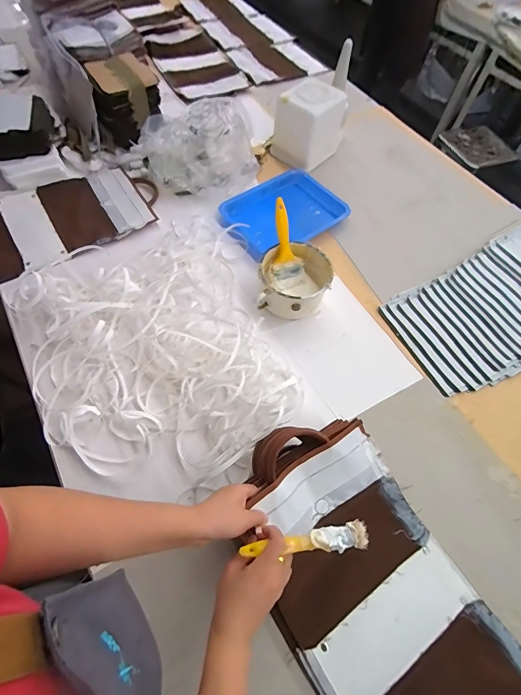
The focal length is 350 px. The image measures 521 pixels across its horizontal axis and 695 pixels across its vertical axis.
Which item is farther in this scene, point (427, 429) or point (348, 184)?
point (348, 184)

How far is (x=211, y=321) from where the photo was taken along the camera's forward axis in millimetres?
722

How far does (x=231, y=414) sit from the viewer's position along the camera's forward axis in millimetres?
606

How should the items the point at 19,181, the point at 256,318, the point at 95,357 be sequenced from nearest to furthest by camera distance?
the point at 95,357 < the point at 256,318 < the point at 19,181

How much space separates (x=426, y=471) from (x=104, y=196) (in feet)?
3.21

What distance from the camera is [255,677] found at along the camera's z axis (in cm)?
45.8

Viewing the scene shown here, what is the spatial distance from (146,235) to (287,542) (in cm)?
74.3

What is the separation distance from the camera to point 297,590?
0.49 m

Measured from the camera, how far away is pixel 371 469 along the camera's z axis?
0.55 metres

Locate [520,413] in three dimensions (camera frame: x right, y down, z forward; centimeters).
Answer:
(50.6, 12.8, 68.0)

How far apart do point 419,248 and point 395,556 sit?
27.40 inches

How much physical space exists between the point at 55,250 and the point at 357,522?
32.55 inches

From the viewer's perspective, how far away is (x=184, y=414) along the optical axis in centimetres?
60.9

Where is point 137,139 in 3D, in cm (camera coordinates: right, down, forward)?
(-34.9, -58.8, 99.1)

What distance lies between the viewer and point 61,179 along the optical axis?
918 mm

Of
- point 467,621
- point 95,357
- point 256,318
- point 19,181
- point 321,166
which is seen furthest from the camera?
point 321,166

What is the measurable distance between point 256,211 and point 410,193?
455 mm

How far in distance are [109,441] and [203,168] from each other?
28.90 inches

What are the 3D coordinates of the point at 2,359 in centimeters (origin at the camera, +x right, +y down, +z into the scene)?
(-76.0, 3.7, 102.9)

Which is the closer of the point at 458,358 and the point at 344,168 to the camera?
the point at 458,358

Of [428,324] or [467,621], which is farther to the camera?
[428,324]

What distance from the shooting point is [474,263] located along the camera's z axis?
2.778 feet

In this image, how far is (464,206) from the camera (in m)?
0.97
